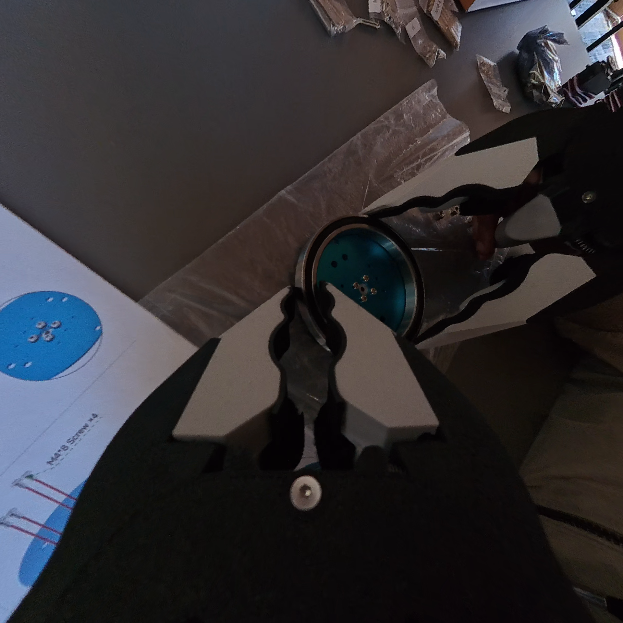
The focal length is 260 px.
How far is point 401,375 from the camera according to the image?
0.262 ft

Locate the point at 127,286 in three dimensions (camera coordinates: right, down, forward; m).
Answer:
(-0.085, -0.012, 0.121)

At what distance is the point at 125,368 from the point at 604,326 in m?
0.366

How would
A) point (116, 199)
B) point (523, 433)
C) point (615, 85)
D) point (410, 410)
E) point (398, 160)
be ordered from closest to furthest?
1. point (410, 410)
2. point (116, 199)
3. point (398, 160)
4. point (523, 433)
5. point (615, 85)

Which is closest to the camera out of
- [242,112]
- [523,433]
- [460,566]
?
[460,566]

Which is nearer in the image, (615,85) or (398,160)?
(398,160)

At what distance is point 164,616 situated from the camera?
0.121 feet

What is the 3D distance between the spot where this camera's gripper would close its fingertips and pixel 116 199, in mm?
104

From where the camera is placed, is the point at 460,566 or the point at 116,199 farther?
the point at 116,199

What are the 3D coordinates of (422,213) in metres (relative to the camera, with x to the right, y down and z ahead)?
(0.092, -0.081, 0.216)

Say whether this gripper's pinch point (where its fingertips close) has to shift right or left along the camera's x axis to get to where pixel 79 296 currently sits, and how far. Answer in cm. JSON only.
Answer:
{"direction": "left", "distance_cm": 10.0}

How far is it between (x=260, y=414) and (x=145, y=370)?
8.1cm

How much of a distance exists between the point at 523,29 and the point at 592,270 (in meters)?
0.438

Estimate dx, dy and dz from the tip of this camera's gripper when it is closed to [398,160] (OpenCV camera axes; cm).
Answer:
(7.1, -10.8, 5.9)

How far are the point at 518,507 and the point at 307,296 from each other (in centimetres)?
11.3

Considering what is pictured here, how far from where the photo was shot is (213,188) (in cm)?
14.4

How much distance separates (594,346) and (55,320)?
0.402 m

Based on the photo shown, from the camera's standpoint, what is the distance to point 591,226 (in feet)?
0.457

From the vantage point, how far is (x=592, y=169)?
13.7 cm

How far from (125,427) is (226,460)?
0.028m

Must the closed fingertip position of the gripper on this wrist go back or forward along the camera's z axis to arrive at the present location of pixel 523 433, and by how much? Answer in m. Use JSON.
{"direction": "forward", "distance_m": 0.082}

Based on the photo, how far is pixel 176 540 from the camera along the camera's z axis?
0.143 feet

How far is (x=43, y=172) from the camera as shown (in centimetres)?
11.3

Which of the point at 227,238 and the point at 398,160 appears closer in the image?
the point at 227,238

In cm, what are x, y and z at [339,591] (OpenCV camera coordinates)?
(0.4, 4.2, 3.9)

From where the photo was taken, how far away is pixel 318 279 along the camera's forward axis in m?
0.158

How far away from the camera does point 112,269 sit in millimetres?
119
